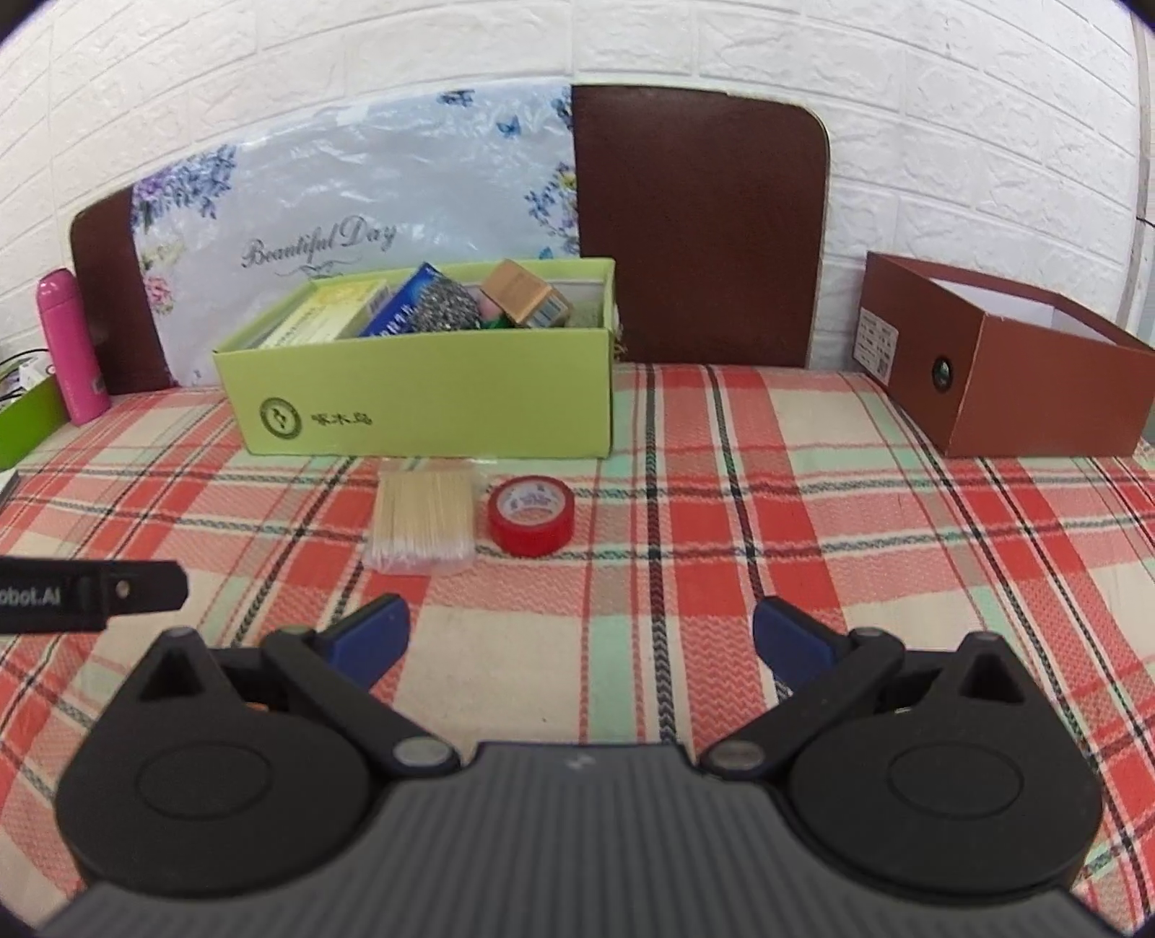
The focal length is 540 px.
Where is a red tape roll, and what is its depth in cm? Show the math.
Pixel: (531, 509)
Endpoints: (488, 516), (574, 516)
Size in the image = 574 - 488 = 86 px
Actual size: about 4.5 cm
Depth = focal length * actual size / size in the image = 540 * 4.5 / 86 = 28.3 cm
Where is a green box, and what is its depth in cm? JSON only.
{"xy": [487, 392], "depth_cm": 31.5}
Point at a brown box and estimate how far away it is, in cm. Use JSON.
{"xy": [1000, 366], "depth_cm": 27.4}
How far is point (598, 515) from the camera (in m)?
0.30
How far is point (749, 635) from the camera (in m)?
0.23
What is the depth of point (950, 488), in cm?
29.7
